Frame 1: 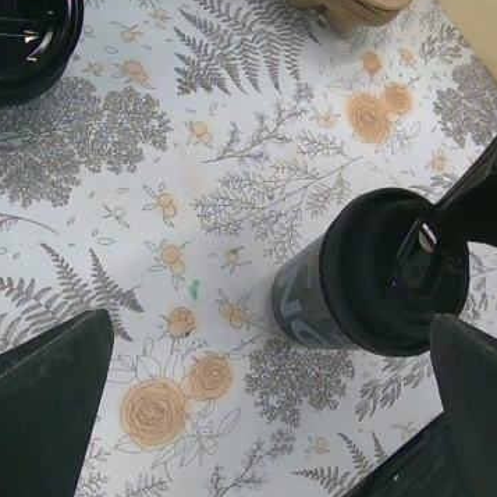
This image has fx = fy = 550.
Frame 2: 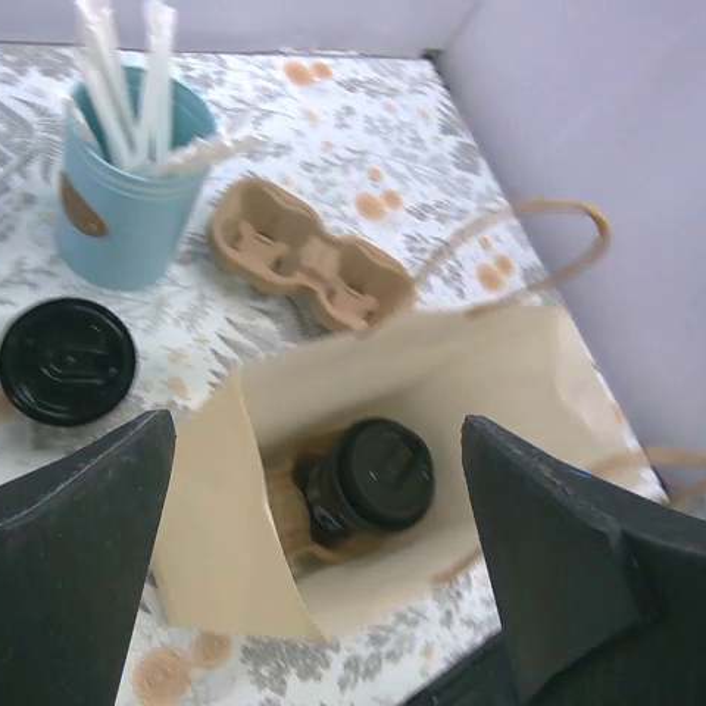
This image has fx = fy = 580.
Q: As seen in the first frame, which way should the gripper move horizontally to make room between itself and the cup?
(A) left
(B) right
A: (A) left
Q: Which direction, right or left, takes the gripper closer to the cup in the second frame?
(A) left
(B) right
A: (A) left
